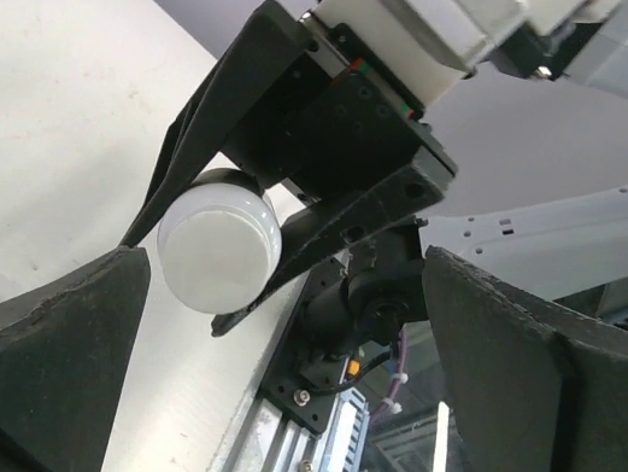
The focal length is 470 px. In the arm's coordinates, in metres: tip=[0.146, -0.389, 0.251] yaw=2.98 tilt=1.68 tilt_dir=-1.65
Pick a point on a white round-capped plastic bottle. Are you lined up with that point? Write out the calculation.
White round-capped plastic bottle: pixel (218, 238)
Where the gripper would land, going straight down: (221, 310)
Error right in the picture ≈ -0.013 m
Error up in the picture ≈ 0.017 m
Picture right, in the arm's axes = (cos(yaw), sin(yaw)) = (cos(2.98), sin(2.98)) = (-0.987, 0.161)
Picture up, in the arm's axes = (-sin(yaw), cos(yaw)) = (-0.161, -0.987)
Move = error right × picture right + error up × picture up = -0.013 × (-0.987, 0.161) + 0.017 × (-0.161, -0.987) = (0.010, -0.019) m
Goal = tip + move = (0.146, -0.389) + (0.010, -0.019) = (0.156, -0.408) m
Distance to move = √(0.010² + (-0.019)²) = 0.021 m
Lined up (within 0.02 m)? 0.021 ≥ 0.02, so no
